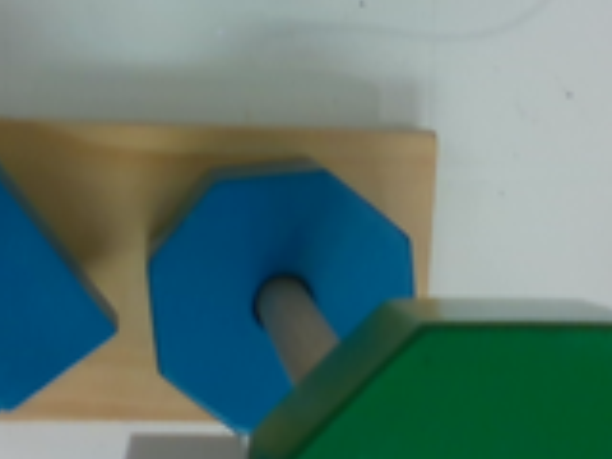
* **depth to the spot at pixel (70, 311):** 29.6 centimeters.
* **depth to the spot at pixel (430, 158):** 33.8 centimeters.
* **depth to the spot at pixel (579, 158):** 36.3 centimeters.
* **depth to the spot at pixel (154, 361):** 33.8 centimeters.
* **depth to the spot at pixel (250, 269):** 30.4 centimeters.
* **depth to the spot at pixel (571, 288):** 36.9 centimeters.
